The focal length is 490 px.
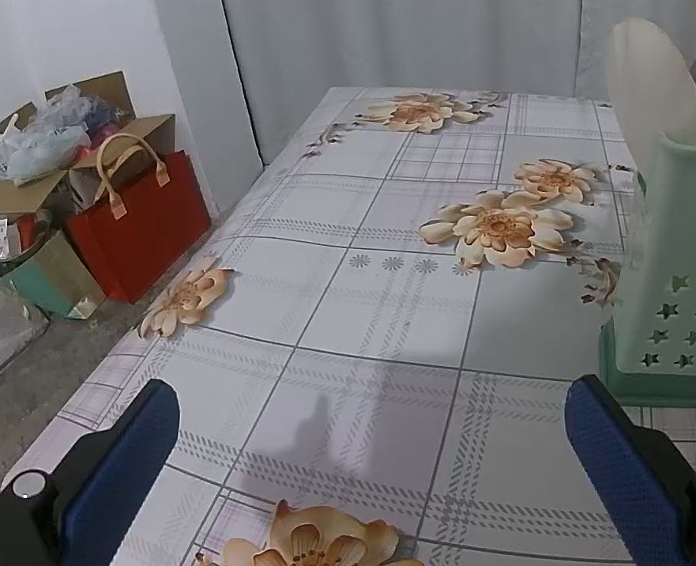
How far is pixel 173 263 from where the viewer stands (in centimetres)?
120.5

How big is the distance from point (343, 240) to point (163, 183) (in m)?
0.910

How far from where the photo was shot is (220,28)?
3.815 ft

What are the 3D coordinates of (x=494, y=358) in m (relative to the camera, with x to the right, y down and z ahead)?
(0.078, 0.041, 0.249)

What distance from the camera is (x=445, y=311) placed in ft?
0.925

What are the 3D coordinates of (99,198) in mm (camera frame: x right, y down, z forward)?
(-565, -183, 984)

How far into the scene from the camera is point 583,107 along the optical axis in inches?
18.31

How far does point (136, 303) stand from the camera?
1.131 meters

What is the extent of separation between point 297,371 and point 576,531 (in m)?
0.167

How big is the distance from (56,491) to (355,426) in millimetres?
179

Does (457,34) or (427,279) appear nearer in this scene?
(427,279)

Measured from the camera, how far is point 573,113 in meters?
0.460

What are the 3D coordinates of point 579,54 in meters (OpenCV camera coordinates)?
(0.543, -0.534, 0.958)

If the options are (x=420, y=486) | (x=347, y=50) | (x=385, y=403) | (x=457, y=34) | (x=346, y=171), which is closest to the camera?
(x=420, y=486)

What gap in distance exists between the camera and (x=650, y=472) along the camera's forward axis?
68 mm

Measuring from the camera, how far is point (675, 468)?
2.65 inches

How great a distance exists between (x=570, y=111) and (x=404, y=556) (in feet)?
1.521

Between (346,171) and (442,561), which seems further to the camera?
(346,171)

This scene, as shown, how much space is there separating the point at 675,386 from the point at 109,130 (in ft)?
4.108

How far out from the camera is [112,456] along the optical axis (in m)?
0.079

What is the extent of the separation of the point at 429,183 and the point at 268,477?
10.67 inches

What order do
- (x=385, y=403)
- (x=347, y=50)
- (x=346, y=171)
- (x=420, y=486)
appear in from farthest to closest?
1. (x=347, y=50)
2. (x=346, y=171)
3. (x=385, y=403)
4. (x=420, y=486)

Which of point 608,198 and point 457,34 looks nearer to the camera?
point 608,198
